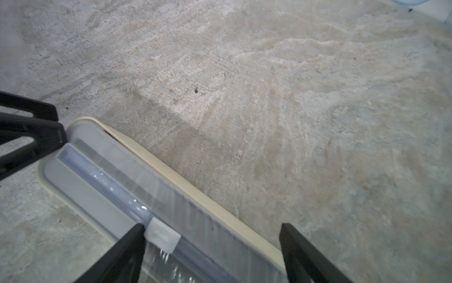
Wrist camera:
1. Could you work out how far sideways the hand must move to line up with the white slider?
left: 35 mm
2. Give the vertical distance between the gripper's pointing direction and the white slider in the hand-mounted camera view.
down: 6 mm
